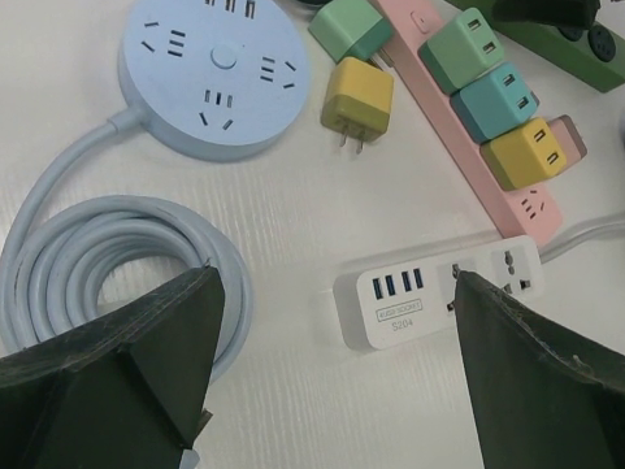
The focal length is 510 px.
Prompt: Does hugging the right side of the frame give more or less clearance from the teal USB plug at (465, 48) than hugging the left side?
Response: Less.

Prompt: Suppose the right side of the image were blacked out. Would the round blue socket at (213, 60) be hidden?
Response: No.

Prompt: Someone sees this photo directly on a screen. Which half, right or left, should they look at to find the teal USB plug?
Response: Right.

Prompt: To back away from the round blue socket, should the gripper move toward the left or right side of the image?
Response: Right.

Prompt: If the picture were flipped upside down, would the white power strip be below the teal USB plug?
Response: No.

